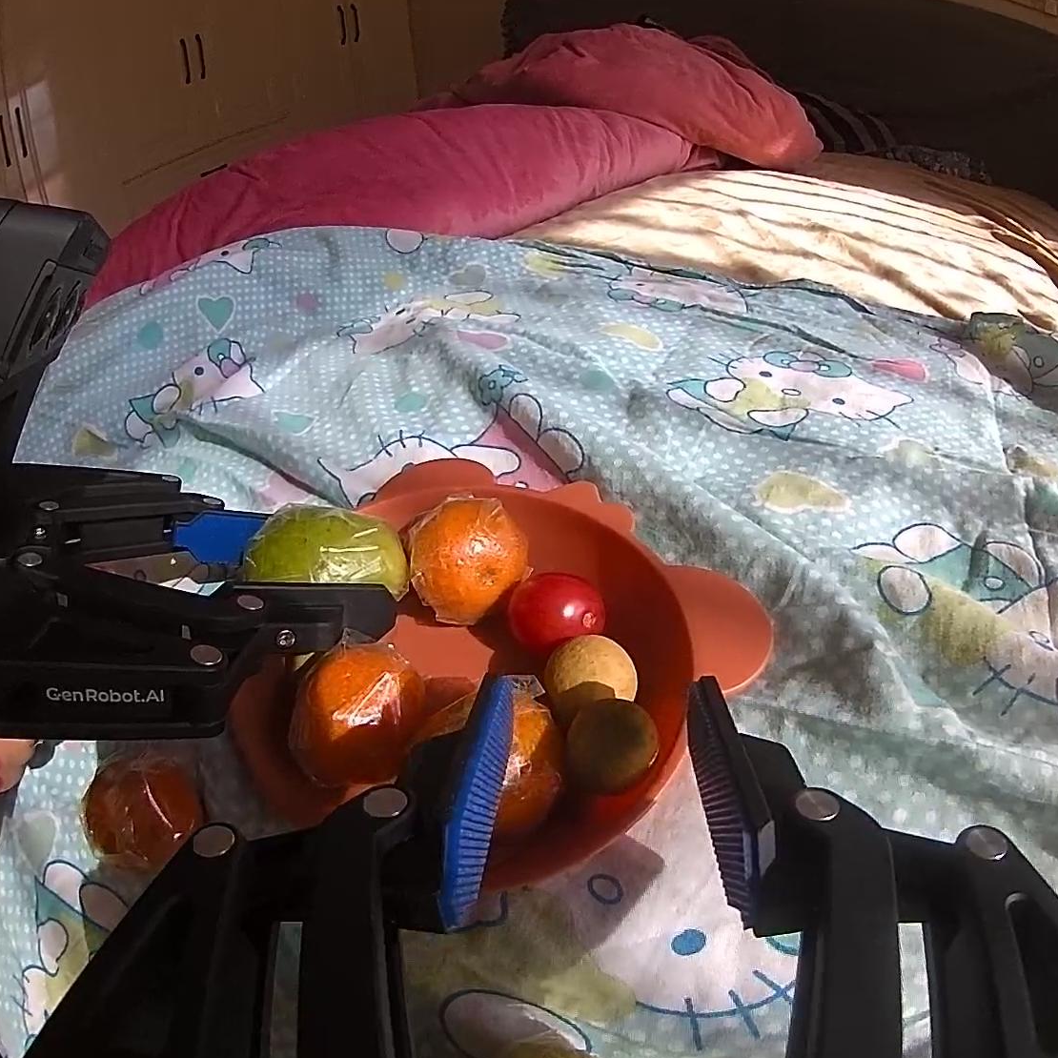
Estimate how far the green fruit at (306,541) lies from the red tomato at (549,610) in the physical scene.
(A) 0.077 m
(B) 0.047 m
A
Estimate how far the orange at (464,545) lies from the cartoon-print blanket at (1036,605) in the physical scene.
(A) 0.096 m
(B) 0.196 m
B
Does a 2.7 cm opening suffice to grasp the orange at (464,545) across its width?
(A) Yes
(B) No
B
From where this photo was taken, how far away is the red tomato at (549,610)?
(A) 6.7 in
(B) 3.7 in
A
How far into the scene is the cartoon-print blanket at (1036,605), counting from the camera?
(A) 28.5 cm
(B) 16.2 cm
B
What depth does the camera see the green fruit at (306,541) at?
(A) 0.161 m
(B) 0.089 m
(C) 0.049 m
A
